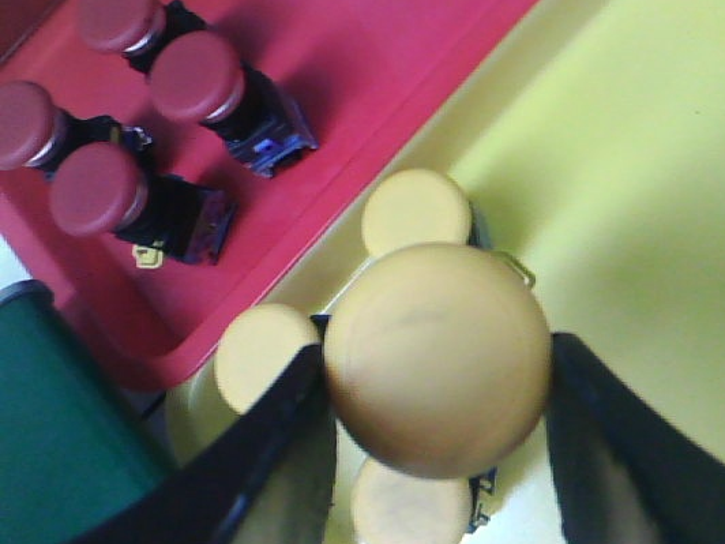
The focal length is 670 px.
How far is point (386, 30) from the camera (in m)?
0.34
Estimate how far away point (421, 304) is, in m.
0.11
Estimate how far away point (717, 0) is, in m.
0.30
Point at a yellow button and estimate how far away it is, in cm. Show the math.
Location: (438, 344)
Edges: (437, 244), (437, 477)
Apparent span = 477 - 244 = 233 px
True span: about 3.6 cm
Distance from the camera = focal length * true span / apparent span = 670 * 3.6 / 233 = 10.4 cm
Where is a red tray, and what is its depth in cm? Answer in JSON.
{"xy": [368, 3], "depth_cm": 34.3}
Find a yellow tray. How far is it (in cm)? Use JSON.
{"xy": [661, 142], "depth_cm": 29.0}
